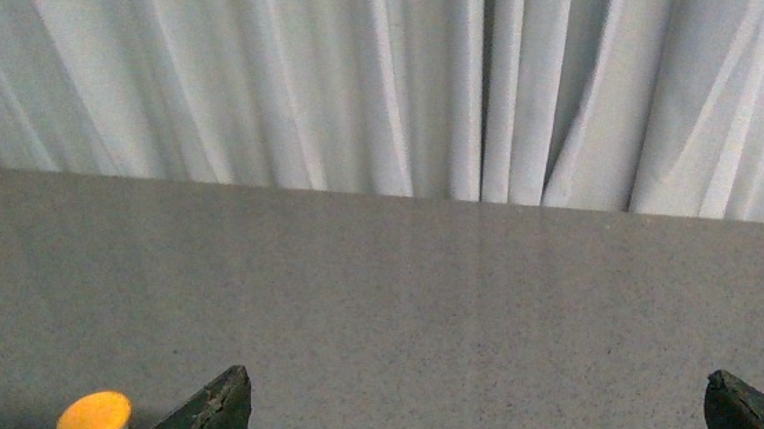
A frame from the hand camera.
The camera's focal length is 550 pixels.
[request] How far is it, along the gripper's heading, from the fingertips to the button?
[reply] 143mm
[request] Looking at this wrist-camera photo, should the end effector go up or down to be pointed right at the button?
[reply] Down
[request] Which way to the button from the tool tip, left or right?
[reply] Left
